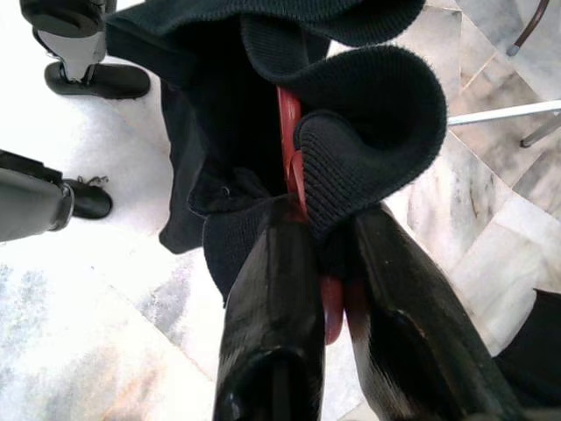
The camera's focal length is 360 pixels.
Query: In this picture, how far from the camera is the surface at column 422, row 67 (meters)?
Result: 0.062 meters.
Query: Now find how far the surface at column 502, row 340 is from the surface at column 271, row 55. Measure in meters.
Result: 1.192 meters.
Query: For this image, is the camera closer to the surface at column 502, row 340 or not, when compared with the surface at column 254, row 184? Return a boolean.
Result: False
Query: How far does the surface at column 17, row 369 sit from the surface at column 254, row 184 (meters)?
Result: 0.774 meters.
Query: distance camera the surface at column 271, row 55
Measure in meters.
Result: 0.090 meters.
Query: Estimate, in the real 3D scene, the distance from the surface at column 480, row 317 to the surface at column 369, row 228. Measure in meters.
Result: 1.109 meters.
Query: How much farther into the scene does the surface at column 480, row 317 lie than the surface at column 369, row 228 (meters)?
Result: 0.915 meters.
